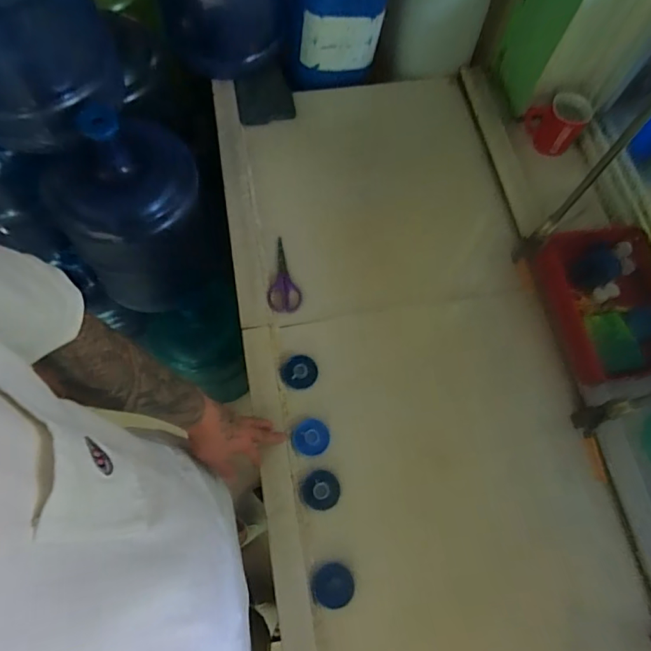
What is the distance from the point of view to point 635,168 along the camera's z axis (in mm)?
918

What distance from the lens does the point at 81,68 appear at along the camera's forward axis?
0.689 metres

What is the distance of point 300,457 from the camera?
0.723 meters

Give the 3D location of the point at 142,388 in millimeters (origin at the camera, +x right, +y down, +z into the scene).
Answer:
(-180, 62, 463)

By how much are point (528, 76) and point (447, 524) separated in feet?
2.961

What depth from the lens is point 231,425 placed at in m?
0.599

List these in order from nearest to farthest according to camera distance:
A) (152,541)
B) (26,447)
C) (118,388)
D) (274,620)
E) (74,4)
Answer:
1. (26,447)
2. (152,541)
3. (118,388)
4. (74,4)
5. (274,620)

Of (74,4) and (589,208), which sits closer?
(74,4)

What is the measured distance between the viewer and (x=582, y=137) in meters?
0.973

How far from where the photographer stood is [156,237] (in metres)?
0.807

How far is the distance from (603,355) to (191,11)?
1.048 metres

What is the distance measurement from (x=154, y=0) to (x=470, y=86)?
0.687m

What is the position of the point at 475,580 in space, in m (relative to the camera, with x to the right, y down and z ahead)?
(0.223, 0.379, 0.697)

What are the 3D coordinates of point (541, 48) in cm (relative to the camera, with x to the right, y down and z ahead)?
(43.3, -55.6, 94.3)

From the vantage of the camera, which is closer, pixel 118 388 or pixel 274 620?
pixel 118 388

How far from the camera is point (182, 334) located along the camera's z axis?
1.078 meters

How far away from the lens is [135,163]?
802 millimetres

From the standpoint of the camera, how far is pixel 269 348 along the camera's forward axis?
78.1 cm

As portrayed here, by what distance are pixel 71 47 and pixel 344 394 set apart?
648 mm

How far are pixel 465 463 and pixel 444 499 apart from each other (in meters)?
0.068

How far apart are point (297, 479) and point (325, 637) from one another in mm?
210

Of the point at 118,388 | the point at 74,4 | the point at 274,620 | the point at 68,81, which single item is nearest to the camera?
the point at 118,388

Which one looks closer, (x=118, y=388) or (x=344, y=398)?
(x=118, y=388)
